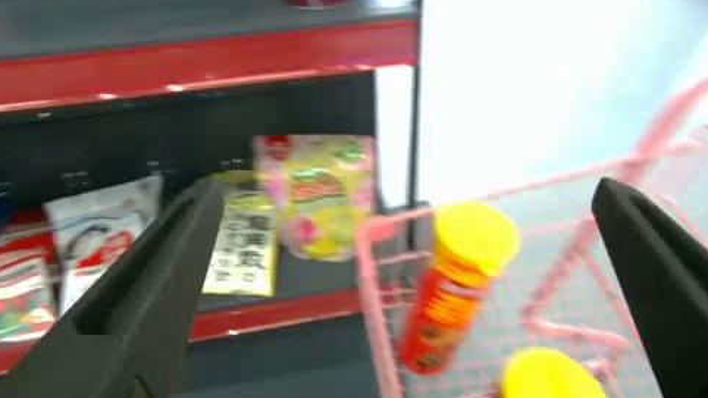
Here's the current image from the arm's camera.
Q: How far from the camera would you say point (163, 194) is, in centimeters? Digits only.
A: 89.5
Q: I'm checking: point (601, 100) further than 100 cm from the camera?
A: yes
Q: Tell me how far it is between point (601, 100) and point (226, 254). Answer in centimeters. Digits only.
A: 182.4
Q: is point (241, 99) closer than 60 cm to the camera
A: no
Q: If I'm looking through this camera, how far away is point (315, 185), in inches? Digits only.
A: 27.5
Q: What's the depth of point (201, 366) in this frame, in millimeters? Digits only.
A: 1074
